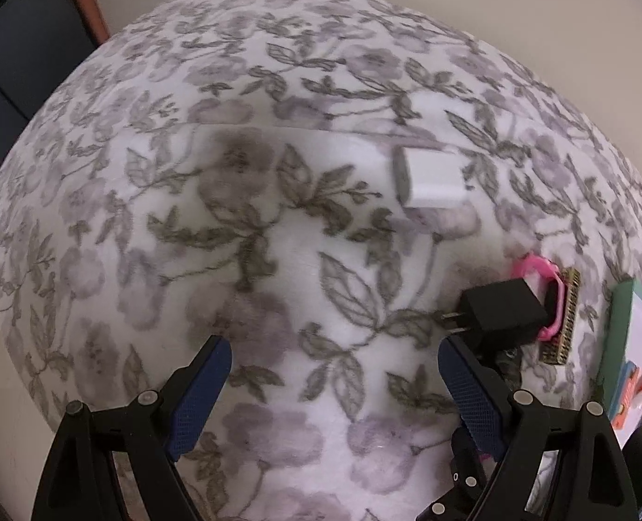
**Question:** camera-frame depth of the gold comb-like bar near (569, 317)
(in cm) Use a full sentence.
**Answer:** The z-distance from the camera to the gold comb-like bar near (569, 317) is 15.7 cm.

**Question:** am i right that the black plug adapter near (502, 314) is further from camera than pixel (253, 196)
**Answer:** nope

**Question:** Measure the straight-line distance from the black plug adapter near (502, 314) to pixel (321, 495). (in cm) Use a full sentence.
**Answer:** The segment joining the black plug adapter near (502, 314) and pixel (321, 495) has a length of 16.7 cm.

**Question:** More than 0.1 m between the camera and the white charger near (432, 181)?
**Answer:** yep

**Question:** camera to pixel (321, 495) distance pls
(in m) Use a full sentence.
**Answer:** Along the camera's viewing axis, pixel (321, 495) is 0.145 m out.

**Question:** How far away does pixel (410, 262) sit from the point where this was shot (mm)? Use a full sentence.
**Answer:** Pixel (410, 262) sits 189 mm from the camera.

